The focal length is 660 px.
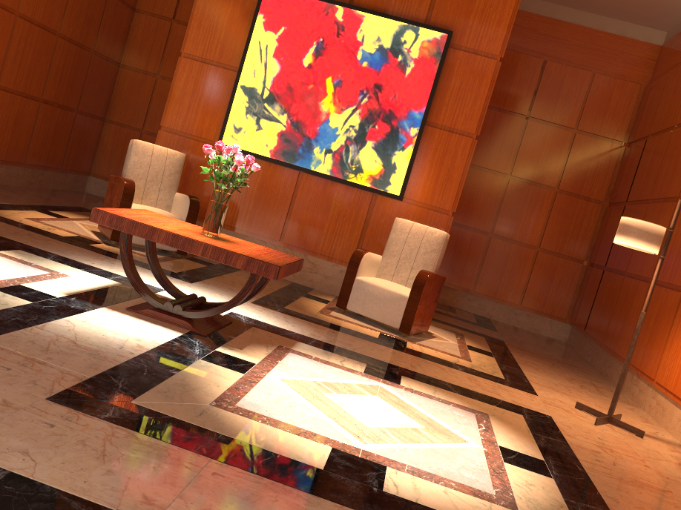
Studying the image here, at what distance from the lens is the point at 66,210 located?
7.14 m

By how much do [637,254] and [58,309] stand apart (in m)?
5.59

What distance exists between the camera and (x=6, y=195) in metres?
6.91

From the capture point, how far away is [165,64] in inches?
359

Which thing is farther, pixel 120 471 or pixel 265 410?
pixel 265 410

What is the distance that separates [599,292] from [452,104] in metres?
2.97

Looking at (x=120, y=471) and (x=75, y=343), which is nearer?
(x=120, y=471)

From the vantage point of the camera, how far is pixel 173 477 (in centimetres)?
212

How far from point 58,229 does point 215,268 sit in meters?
1.43

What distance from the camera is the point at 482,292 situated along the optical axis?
8724 mm

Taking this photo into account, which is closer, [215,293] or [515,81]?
[215,293]

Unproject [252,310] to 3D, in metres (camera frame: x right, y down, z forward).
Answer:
(-0.65, 0.42, 4.90)

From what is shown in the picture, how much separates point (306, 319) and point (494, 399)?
1575 mm

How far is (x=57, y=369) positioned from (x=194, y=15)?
16.7ft

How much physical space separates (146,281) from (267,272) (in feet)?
5.01

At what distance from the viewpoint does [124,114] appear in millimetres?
9244

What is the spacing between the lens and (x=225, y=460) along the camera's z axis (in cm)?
234

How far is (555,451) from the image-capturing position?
12.0 ft

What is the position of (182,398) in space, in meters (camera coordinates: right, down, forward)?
(-0.67, 0.61, 2.80)

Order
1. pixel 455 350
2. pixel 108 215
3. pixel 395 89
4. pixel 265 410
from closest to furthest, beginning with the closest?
pixel 265 410 < pixel 108 215 < pixel 455 350 < pixel 395 89

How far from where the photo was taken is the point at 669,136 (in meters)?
6.85

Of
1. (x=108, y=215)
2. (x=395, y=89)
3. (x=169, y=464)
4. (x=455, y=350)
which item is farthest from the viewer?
(x=395, y=89)

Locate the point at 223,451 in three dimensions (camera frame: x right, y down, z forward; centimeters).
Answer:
(-43, 71, 242)
